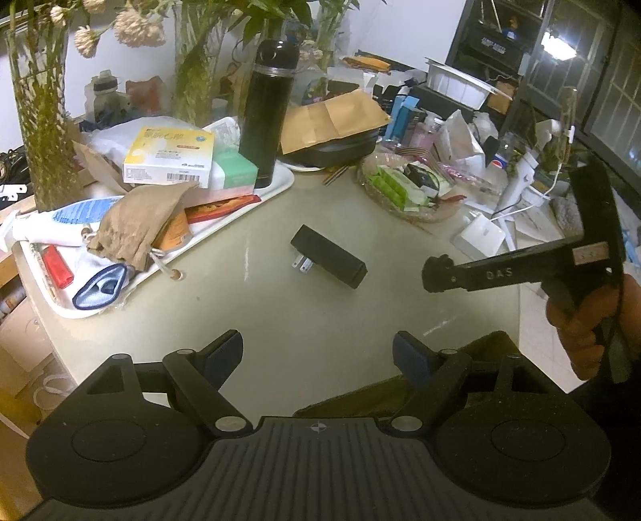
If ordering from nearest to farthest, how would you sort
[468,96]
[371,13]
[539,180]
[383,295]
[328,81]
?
[383,295] → [328,81] → [468,96] → [371,13] → [539,180]

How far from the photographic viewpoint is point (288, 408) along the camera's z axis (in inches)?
9.71

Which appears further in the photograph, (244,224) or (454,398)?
(244,224)

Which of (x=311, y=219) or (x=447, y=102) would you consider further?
(x=447, y=102)

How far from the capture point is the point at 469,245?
0.480 metres

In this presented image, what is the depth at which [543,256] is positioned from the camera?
0.160 metres

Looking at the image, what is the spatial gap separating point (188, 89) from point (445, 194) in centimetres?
54.7

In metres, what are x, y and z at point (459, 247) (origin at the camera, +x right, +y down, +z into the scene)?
(0.255, -0.036, 0.494)

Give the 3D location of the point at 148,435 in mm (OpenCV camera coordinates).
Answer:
(-37, 36, 49)

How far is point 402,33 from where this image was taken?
3.545 feet

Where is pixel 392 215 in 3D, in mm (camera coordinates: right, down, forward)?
(133, -92, 516)

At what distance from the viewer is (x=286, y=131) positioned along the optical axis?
489 mm

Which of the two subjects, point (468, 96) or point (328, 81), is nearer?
point (328, 81)

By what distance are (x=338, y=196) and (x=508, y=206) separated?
0.401 metres

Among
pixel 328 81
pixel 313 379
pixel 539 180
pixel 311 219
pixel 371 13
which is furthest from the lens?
pixel 539 180

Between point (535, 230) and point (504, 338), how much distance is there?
124.1 cm

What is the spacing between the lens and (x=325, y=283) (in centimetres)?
36.4

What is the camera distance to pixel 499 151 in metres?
1.056

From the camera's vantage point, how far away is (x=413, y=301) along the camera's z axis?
1.239ft

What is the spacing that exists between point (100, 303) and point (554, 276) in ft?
1.254

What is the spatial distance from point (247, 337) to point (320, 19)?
0.823 m

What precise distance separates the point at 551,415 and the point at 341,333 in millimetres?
275

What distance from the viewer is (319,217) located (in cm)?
46.3
